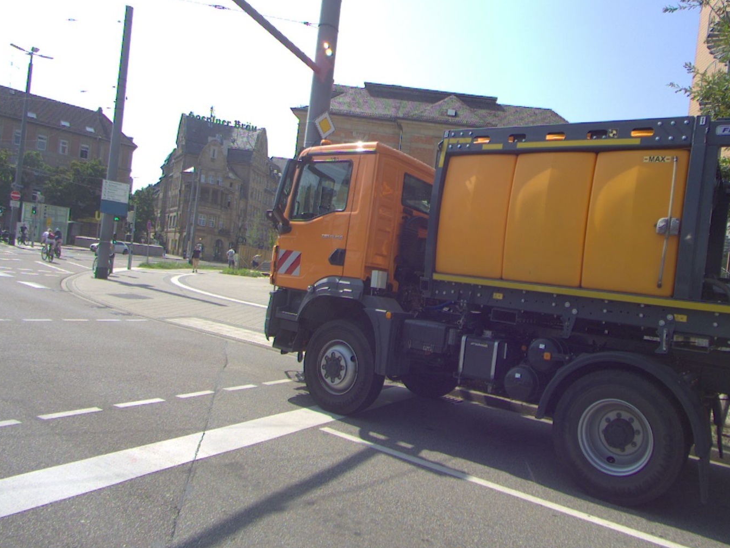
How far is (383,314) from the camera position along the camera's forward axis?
5.62 metres

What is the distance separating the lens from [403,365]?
568 centimetres

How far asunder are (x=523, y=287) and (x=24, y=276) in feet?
66.4

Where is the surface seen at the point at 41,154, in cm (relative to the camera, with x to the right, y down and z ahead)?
(-4504, -1601, 8112)

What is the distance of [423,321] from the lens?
19.2ft

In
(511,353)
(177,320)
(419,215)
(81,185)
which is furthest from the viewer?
(81,185)

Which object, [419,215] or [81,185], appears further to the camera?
[81,185]

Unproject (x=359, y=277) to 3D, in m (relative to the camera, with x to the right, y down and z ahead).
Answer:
(-0.05, 0.03, 5.99)

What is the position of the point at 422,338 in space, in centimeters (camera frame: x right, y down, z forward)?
(59, 63, 541)

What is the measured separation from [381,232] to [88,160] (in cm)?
8984

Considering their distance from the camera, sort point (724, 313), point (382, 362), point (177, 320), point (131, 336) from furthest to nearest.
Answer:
point (177, 320)
point (131, 336)
point (382, 362)
point (724, 313)

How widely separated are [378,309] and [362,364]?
0.64m

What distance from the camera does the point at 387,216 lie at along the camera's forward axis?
20.1 feet

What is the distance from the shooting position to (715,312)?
3779 mm

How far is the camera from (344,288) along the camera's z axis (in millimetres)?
5983

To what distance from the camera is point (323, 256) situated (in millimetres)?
6323

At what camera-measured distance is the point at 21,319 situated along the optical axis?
34.8 feet

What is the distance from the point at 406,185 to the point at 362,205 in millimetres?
693

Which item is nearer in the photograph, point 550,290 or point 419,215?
point 550,290

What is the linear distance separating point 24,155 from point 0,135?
9.59m

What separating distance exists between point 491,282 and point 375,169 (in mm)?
1925

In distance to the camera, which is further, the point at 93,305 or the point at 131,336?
the point at 93,305

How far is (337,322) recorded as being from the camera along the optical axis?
688 cm
